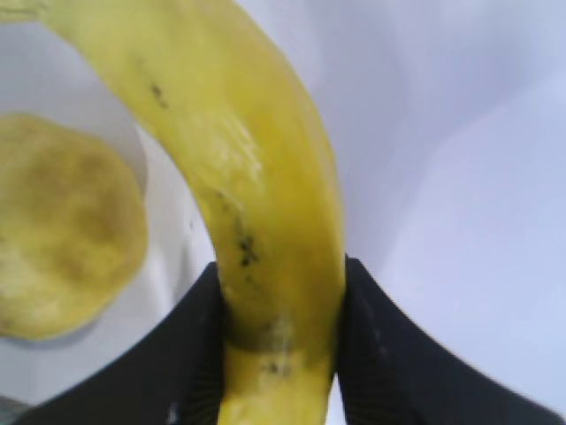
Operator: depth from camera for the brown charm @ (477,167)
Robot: Not in view.
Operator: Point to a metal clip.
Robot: No metal clip in this image.
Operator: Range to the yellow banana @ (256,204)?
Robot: 8.6 centimetres.
